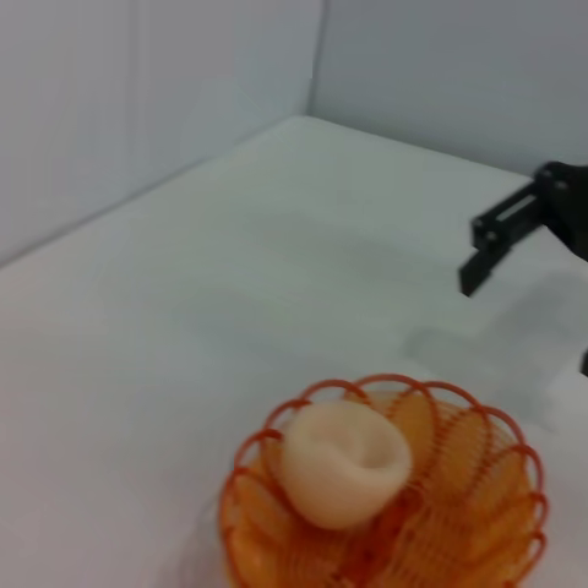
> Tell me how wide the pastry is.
2.2 in
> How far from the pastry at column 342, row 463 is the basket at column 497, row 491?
3.5 in
